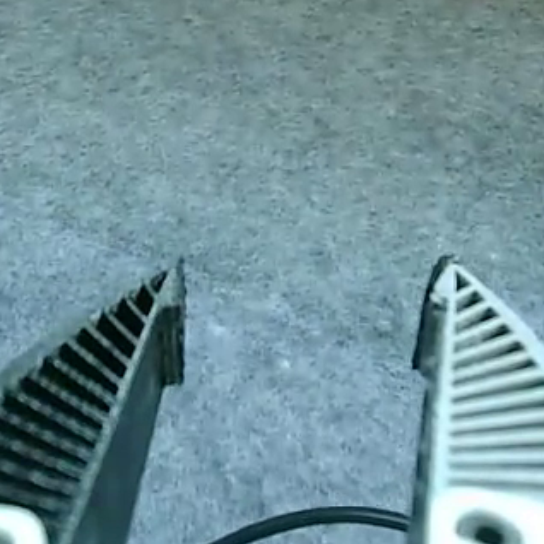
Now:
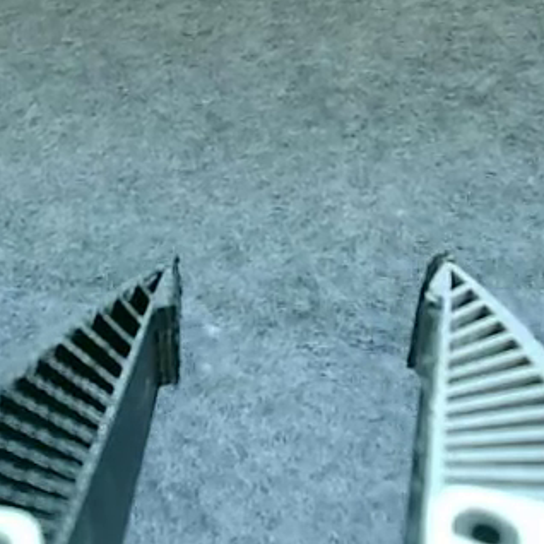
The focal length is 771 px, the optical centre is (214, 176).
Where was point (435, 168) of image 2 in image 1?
[534, 219]
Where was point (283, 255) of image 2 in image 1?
[372, 272]
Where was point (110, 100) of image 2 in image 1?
[222, 84]
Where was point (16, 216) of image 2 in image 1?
[117, 178]
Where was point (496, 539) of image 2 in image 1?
on the gripper
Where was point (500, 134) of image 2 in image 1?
out of view
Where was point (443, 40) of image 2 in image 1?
out of view
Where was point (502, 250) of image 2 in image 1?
out of view
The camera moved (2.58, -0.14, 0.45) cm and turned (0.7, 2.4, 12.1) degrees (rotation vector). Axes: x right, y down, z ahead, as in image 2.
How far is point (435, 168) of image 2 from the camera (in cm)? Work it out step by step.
Match in image 1: (534, 219)
Lens distortion: small
With the camera's turn undone = (534, 219) rotated by (-0.7, -2.4, -12.1) degrees = (500, 164)
Shift in x = 500 − 435 = 65 px
Pixels from centre = 500 − 214 = 286 px
Depth = (focal length × move right − pixels from centre × move ahead) / shift = (771 × 2.58 − 286 × 0.45) / 65 = (1989.18 − 128.7) / 65 = 1860.48 / 65 = 28.6 cm
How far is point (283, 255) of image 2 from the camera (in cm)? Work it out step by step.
Match in image 1: (372, 272)
Lens distortion: small
With the camera's turn undone = (372, 272) rotated by (-0.7, -2.4, -12.1) degrees = (356, 249)
Shift in x = 356 − 283 = 73 px
Pixels from centre = 356 − 214 = 142 px
Depth = (focal length × move right − pixels from centre × move ahead) / shift = (771 × 2.58 − 142 × 0.45) / 73 = (1989.18 − 63.9) / 73 = 1925.28 / 73 = 26.4 cm
